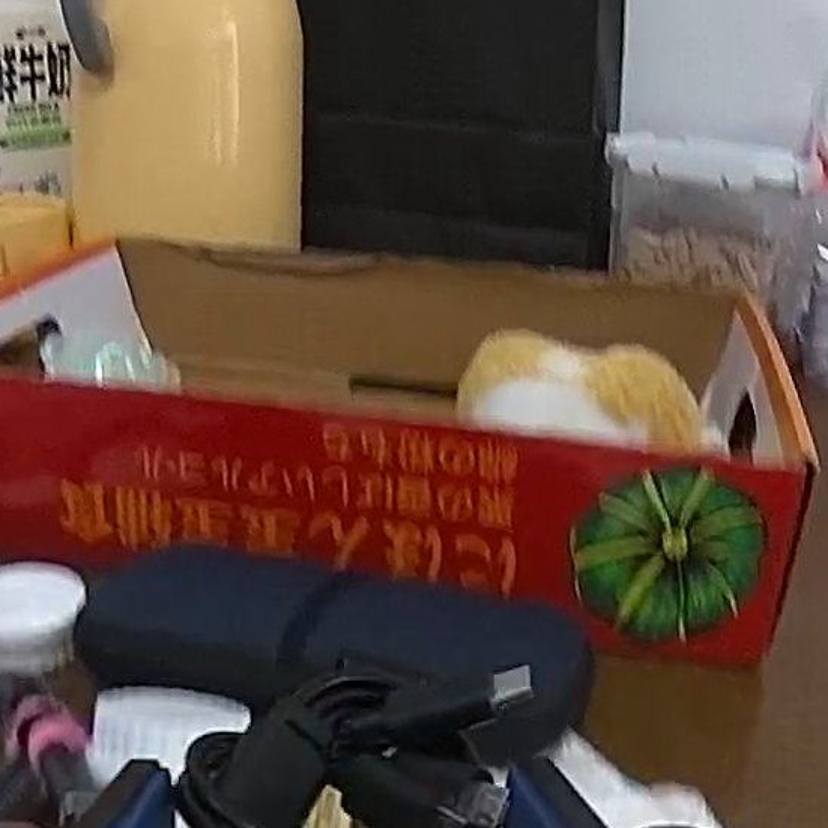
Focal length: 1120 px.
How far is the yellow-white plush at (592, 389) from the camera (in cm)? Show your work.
Real size ≈ 10.0 cm
Edges: (460, 374), (696, 402)
Size in the image = √((696 - 460)² + (402 - 374)²) = 238 px
Depth = focal length · real size / size in the image = 1120 · 10.0 / 238 = 47.1 cm
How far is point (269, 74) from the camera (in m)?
0.60
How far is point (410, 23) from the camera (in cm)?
65.7
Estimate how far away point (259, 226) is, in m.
0.63
